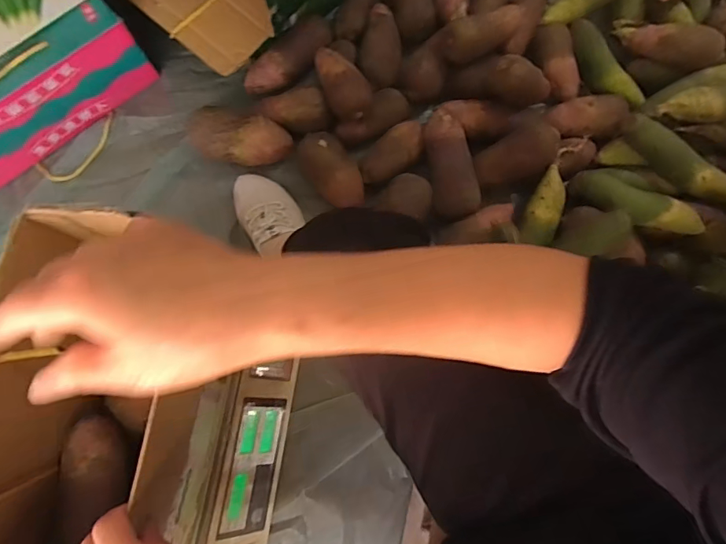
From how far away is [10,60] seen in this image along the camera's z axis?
63.6 centimetres

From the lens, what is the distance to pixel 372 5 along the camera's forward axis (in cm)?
79.3

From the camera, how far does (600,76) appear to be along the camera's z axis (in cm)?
78.5

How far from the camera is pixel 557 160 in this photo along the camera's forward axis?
71.3 centimetres

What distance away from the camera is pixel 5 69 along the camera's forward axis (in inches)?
25.08

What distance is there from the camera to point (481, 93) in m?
0.742

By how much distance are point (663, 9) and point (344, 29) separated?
1.897ft

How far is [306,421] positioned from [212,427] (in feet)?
0.529

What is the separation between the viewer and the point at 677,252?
727 mm

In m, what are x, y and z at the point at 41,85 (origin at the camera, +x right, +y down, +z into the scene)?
(-0.469, -0.274, 0.649)

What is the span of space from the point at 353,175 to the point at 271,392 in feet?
1.161

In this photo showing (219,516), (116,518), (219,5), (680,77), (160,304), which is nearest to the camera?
(160,304)

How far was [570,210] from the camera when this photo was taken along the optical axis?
722 mm

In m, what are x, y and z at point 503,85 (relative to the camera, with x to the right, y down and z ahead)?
(0.217, -0.289, 0.674)

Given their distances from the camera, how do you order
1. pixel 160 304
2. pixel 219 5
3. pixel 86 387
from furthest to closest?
pixel 219 5 > pixel 86 387 > pixel 160 304

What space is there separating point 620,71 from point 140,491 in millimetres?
901

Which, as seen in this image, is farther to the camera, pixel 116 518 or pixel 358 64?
pixel 358 64

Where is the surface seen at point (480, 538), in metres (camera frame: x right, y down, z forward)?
(0.093, 0.209, 0.360)

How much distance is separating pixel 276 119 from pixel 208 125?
0.346 ft

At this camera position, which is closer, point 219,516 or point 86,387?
point 86,387

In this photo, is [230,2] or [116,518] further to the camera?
[230,2]

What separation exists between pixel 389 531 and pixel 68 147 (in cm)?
80.0

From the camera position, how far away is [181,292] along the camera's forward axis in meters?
0.185
